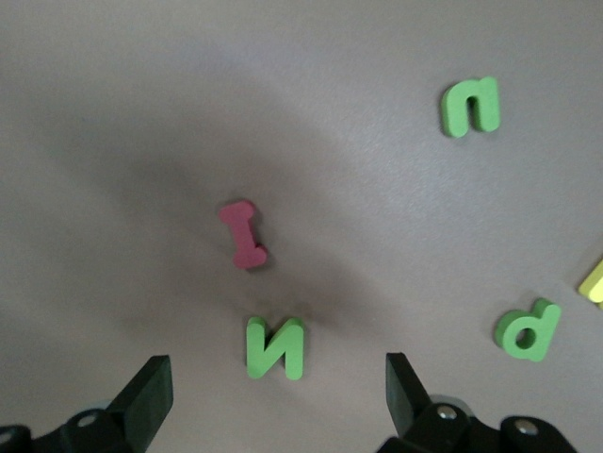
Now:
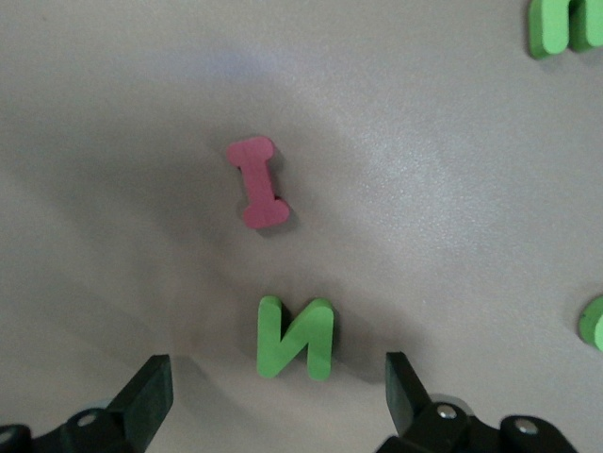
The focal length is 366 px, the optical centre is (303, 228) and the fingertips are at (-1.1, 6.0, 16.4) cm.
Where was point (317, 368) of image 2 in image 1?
[292, 370]
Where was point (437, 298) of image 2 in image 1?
[384, 316]
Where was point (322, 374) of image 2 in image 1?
[297, 374]
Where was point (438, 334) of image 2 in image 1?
[387, 342]
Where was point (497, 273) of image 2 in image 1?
[429, 296]
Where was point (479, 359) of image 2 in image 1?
[419, 361]
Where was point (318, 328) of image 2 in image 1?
[292, 341]
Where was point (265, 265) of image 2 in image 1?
[250, 294]
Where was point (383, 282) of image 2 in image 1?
[343, 306]
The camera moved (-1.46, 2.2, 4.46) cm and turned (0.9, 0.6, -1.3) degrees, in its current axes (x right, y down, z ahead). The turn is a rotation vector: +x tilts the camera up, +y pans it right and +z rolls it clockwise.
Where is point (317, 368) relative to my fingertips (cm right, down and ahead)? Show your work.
Match in image 1: (292, 370)
Lens distortion: small
Without the rotation = (292, 370) rotated by (-0.9, -0.6, 1.3) degrees = (285, 376)
Parallax in x = 285 - 317 = -32 px
Pixels from centre = 285 - 303 = -18 px
Depth = (focal length * move right - pixels from centre * move ahead) / parallax = (366 * (-1.46) - (-18) * 4.46) / (-32) = (-534.36 - (-80.28)) / (-32) = -454.08 / (-32) = 14.2 cm
Right of the camera = (x - centre x) * depth / focal length = (317 - 303) * 14.2 / 366 = 0.5 cm
Down from the camera = (y - centre y) * depth / focal length = (368 - 228) * 14.2 / 366 = 5.4 cm
Offset = (right, down, depth) - fingertips = (0.5, 5.4, 14.2) - (-1.1, 6.0, 16.4) = (1.6, -0.6, -2.2) cm
If I closed now, would that point be between the fingertips? yes
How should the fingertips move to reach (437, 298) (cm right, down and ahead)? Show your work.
Match in image 1: (384, 316)
Lens distortion: small
Without the rotation = (384, 316) rotated by (-0.9, -0.6, 1.3) degrees = (378, 324)
Parallax in x = 378 - 437 = -59 px
Pixels from centre = 378 - 303 = 75 px
Depth = (focal length * move right - pixels from centre * move ahead) / parallax = (366 * (-1.46) - 75 * 4.46) / (-59) = (-534.36 - 334.5) / (-59) = -868.86 / (-59) = 14.7 cm
Right of the camera = (x - centre x) * depth / focal length = (437 - 303) * 14.7 / 366 = 5.4 cm
Down from the camera = (y - centre y) * depth / focal length = (298 - 228) * 14.7 / 366 = 2.8 cm
Offset = (right, down, depth) - fingertips = (5.4, 2.8, 14.7) - (-1.1, 6.0, 16.4) = (6.5, -3.2, -1.7) cm
If I closed now, would that point be between the fingertips? no
